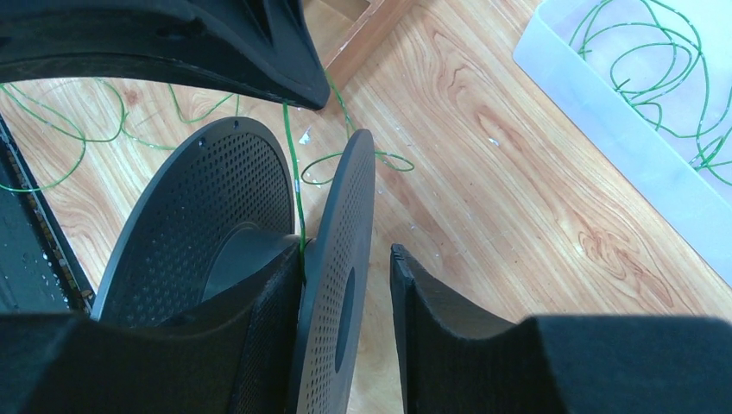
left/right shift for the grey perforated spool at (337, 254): left by 0.1 in
